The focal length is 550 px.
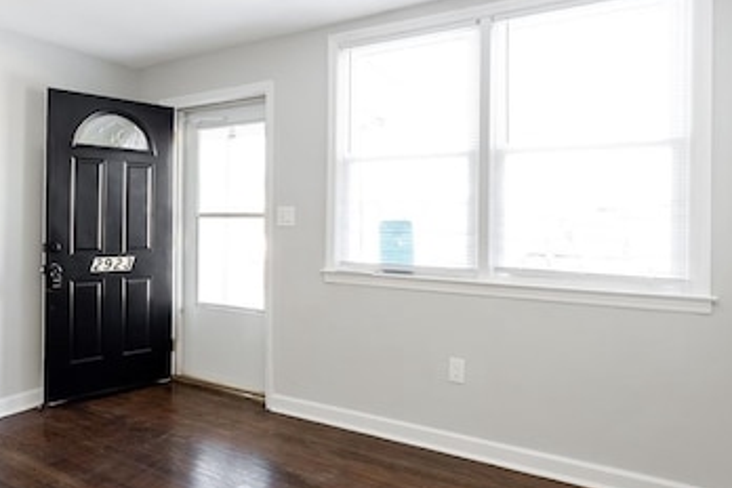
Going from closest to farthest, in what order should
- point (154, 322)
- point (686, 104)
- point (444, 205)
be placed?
point (686, 104), point (444, 205), point (154, 322)

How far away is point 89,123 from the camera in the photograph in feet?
11.5

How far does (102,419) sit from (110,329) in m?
0.67

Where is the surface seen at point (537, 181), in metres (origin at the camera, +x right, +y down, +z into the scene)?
(0.82, -0.32, 2.94)

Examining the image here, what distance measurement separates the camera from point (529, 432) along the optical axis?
2959 mm

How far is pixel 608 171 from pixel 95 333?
322 cm

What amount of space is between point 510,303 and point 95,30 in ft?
9.75

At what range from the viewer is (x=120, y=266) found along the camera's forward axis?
3.68 meters

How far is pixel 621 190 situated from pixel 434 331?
1146 mm

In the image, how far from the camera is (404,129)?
3254mm

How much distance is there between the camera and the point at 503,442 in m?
3.02

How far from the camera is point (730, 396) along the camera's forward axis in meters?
2.62

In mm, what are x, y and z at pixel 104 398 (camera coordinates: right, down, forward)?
(-1841, 1080, 3589)

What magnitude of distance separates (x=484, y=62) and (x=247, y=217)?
1.90m

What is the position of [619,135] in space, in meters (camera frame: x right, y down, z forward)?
(1.13, -0.51, 2.77)

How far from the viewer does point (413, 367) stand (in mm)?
3214

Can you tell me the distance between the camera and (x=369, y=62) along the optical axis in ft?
11.0

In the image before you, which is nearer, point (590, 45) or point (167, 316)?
point (590, 45)

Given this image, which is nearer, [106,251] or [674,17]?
[674,17]

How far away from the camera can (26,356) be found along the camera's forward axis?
131 inches

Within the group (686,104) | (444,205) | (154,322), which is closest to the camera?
(686,104)

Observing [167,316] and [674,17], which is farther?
[167,316]

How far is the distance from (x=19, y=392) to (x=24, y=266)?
2.73ft
